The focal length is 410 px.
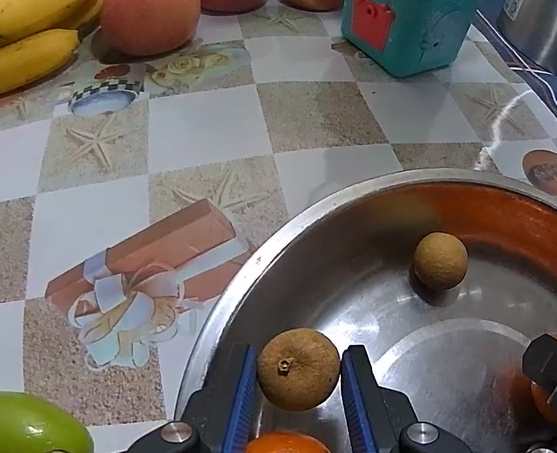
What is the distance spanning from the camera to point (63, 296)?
0.542 feet

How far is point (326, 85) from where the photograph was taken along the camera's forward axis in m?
0.246

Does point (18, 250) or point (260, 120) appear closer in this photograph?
point (18, 250)

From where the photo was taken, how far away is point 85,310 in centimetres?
16.3

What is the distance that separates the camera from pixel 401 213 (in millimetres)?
168

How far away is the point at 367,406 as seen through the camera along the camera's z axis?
82 millimetres

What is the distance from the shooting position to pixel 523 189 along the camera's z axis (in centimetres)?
16.6

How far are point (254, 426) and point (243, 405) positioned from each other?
0.057 meters

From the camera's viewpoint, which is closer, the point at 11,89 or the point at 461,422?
the point at 461,422

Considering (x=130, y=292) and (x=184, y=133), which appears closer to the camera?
(x=130, y=292)

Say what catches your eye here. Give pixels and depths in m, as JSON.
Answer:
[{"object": "longan", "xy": [299, 367], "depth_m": 0.106}]

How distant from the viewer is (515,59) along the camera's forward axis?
0.294 meters

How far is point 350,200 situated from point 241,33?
7.46 inches

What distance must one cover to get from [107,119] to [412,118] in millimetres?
185

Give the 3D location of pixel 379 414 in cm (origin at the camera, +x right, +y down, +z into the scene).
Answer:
(2.1, 4.0, 7.9)

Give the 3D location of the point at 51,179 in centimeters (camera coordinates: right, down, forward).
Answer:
(-12.5, -2.7, 19.9)

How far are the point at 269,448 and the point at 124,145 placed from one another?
17.2 cm

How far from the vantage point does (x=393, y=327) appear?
163 mm
